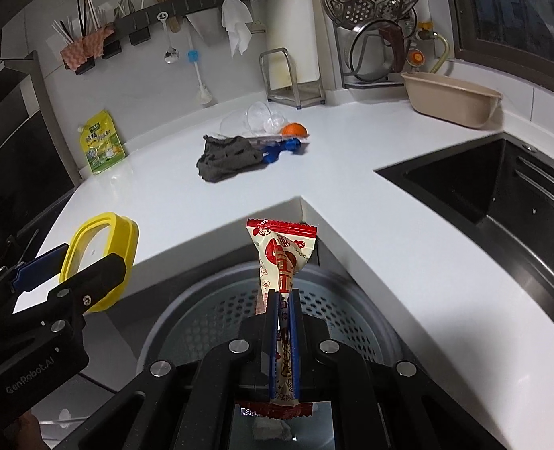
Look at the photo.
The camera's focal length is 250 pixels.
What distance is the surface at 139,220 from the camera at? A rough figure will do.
about 30 centimeters
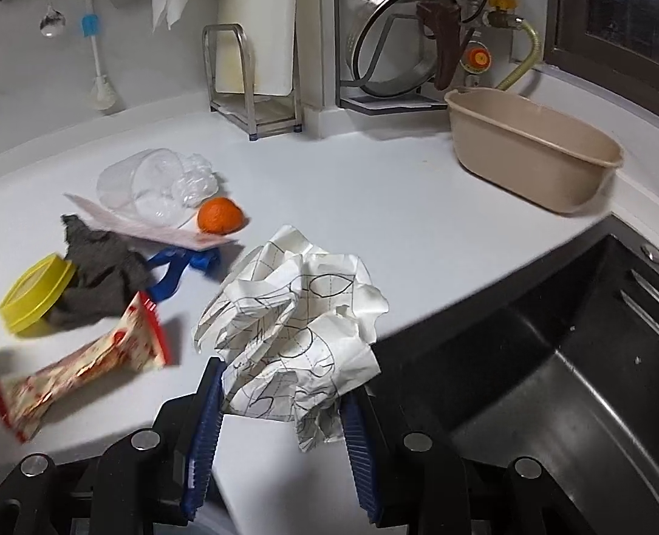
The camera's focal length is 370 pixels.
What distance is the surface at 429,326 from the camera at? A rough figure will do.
about 24 centimeters
